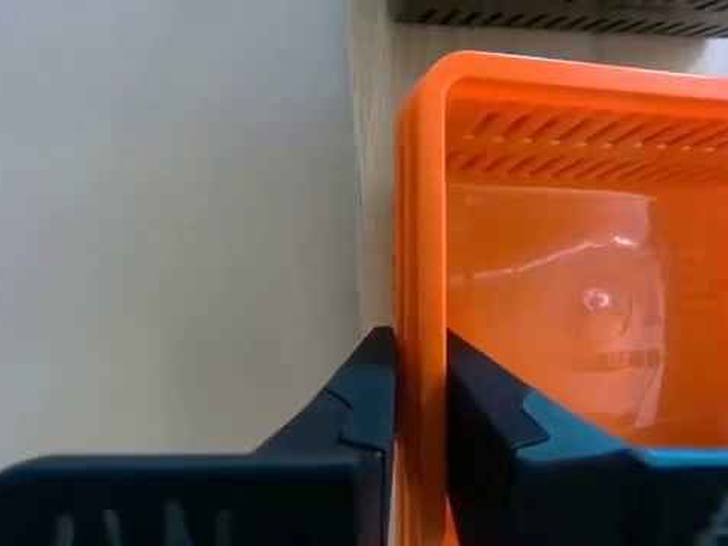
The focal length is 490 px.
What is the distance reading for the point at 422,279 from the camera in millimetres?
87

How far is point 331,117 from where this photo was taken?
0.641 feet

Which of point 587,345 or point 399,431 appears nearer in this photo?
point 399,431

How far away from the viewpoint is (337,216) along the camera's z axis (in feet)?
0.645

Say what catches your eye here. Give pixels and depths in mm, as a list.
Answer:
- orange basket (605, 273): 159 mm

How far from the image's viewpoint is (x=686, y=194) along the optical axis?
0.531 feet

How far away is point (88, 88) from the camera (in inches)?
7.14

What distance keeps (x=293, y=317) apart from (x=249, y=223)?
0.131ft

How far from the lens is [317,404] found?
0.072 metres

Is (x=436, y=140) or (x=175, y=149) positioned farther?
(x=175, y=149)

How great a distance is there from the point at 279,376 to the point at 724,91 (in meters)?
0.162

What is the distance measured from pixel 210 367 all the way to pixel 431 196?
0.133m

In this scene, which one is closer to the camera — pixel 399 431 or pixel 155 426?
pixel 399 431

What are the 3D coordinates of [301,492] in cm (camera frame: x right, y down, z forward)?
(-0.4, 1.6, 3.5)

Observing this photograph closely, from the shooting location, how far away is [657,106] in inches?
3.86

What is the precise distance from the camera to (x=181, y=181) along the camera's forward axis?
7.36 inches

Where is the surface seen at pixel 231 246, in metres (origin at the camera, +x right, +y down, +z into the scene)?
(-0.050, -0.010, 0.191)

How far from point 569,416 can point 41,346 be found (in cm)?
18.1
